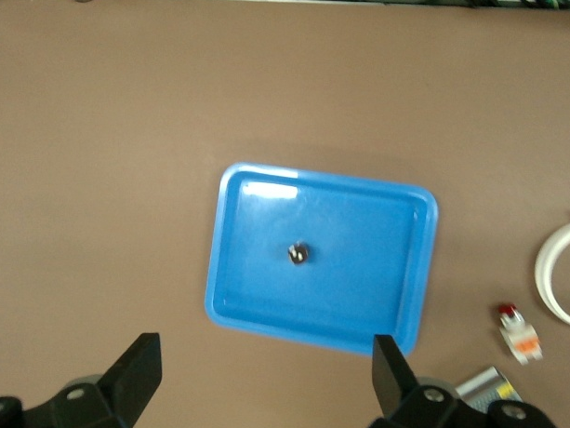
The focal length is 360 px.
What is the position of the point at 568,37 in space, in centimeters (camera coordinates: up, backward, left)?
(25.9, -52.4, -41.6)

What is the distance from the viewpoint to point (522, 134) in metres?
0.536

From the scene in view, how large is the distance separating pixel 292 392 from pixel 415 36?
60.4 cm

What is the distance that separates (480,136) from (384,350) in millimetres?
515

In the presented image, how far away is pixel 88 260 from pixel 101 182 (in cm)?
14.0

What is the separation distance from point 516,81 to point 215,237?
0.522 meters

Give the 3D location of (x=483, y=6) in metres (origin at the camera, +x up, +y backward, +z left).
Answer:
(0.314, -0.540, -0.299)

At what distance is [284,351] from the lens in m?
0.597

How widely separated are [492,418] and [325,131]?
0.517 m

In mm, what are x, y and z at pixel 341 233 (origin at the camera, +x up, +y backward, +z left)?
(-31, -577, -91)

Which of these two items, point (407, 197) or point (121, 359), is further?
point (407, 197)

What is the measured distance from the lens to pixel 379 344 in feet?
0.456

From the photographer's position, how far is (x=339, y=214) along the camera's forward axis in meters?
0.576

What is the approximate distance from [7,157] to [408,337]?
757 millimetres

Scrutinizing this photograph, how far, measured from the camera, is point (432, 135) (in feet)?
1.817

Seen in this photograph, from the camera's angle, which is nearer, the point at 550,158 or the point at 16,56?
the point at 550,158

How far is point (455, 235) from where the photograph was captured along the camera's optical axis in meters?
0.554

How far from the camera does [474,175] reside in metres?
0.547

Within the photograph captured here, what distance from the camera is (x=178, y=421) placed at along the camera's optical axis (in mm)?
628

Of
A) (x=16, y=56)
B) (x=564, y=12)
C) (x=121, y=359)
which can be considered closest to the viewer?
(x=121, y=359)

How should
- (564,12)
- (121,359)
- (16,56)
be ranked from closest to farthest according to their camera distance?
1. (121,359)
2. (564,12)
3. (16,56)

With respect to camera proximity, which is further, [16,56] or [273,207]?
[16,56]

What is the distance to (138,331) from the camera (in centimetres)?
63.2
